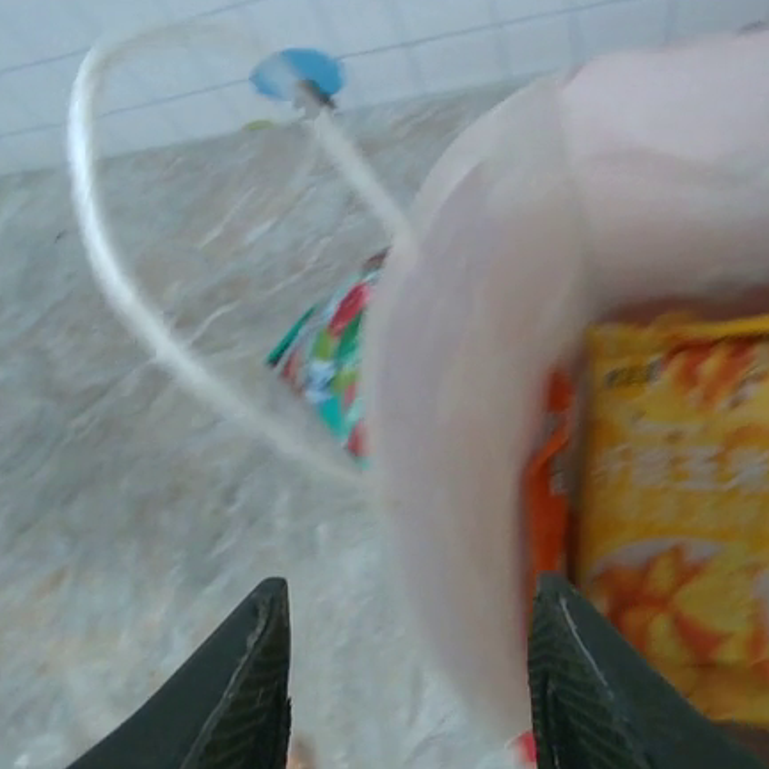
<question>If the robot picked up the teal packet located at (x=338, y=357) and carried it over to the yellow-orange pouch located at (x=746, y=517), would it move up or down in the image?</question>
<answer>down</answer>
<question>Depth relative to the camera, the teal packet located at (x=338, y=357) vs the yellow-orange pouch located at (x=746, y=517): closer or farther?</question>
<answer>farther</answer>
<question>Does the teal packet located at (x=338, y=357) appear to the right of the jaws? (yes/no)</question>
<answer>no</answer>
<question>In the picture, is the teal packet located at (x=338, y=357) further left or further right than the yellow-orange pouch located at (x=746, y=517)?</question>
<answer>left</answer>
